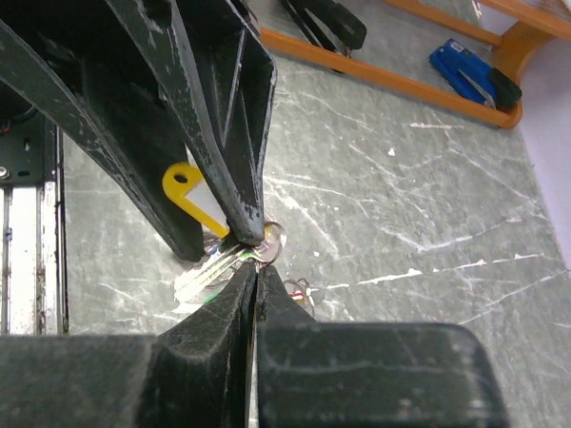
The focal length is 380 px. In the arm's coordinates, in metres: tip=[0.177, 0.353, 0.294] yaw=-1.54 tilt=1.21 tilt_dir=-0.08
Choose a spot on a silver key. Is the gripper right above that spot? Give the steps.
Silver key: pixel (265, 254)
Where the gripper would land: (199, 316)
Offset right in the picture ~ 0.002 m
Offset up in the picture ~ 0.007 m
Picture right, in the arm's axes = (cos(yaw), sin(yaw)) = (cos(-1.54), sin(-1.54)) = (0.031, -1.000)
Picture up, in the arm's axes = (-sin(yaw), cos(yaw)) = (1.000, 0.031)
Move = offset right * picture right + offset up * picture up = 0.002 * (0.031, -1.000) + 0.007 * (1.000, 0.031) = (0.007, -0.002) m
Target = tip + move = (0.177, 0.353) + (0.007, -0.002) = (0.184, 0.351) m
Length of the move = sqrt(0.007**2 + (-0.002)**2) = 0.007 m
Lined up (within 0.02 m)? 0.007 < 0.02, so yes
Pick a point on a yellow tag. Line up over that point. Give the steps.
Yellow tag: pixel (185, 185)
Where the gripper would land: (199, 316)
Offset right in the picture ~ -0.034 m
Offset up in the picture ~ 0.028 m
Picture right, in the arm's axes = (cos(yaw), sin(yaw)) = (cos(-1.54), sin(-1.54)) = (0.031, -1.000)
Picture up, in the arm's axes = (-sin(yaw), cos(yaw)) = (1.000, 0.031)
Move = offset right * picture right + offset up * picture up = -0.034 * (0.031, -1.000) + 0.028 * (1.000, 0.031) = (0.027, 0.035) m
Target = tip + move = (0.177, 0.353) + (0.027, 0.035) = (0.204, 0.388) m
Length of the move = sqrt(0.027**2 + 0.035**2) = 0.044 m
Lined up before the move (within 0.02 m)? 0.044 >= 0.02, so no
